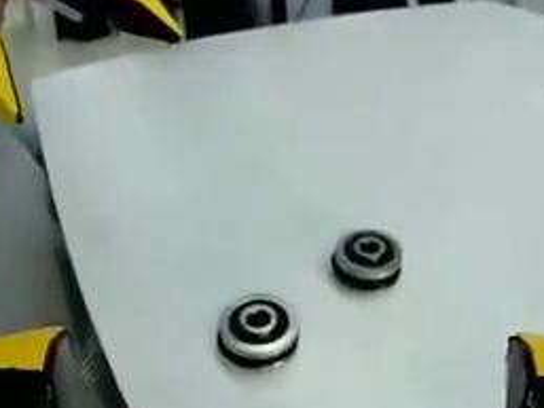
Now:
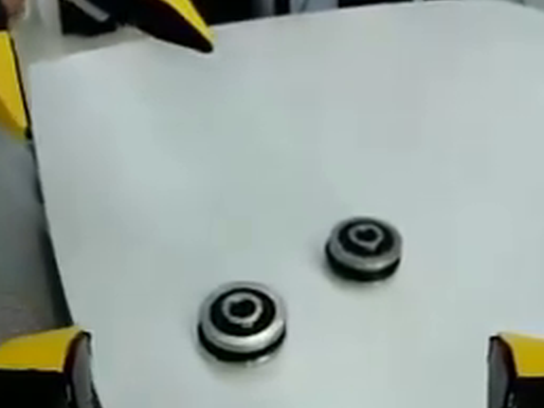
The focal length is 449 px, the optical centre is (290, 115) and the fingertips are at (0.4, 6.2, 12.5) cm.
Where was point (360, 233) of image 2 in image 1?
[364, 245]
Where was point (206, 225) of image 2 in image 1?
[216, 238]
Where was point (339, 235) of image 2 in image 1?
[344, 247]
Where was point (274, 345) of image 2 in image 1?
[288, 352]
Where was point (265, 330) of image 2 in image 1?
[280, 339]
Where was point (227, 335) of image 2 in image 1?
[245, 343]
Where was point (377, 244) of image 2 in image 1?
[380, 255]
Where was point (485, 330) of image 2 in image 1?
[501, 335]
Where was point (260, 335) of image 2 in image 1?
[276, 343]
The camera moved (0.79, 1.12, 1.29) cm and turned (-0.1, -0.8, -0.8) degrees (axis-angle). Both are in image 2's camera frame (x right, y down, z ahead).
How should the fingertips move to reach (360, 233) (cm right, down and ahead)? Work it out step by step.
In image 1: (364, 245)
Lens distortion: too large to triangulate
Depth ≈ 24.8 cm
Right of the camera ≈ 4.0 cm
Down from the camera ≈ 6.8 cm
From the fingertips = (right, down, depth) − fingertips = (4.0, 6.8, 24.8) − (0.4, 6.2, 12.5) = (3.6, 0.6, 12.3) cm
Between the fingers? no
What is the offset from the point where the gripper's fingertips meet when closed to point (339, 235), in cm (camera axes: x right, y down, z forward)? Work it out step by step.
In image 1: (344, 247)
Lens distortion: too large to triangulate
Depth ≈ 24.8 cm
Right of the camera ≈ 2.8 cm
Down from the camera ≈ 6.9 cm
From the fingertips = (right, down, depth) − fingertips = (2.8, 6.9, 24.8) − (0.4, 6.2, 12.5) = (2.4, 0.7, 12.3) cm
Between the fingers? no
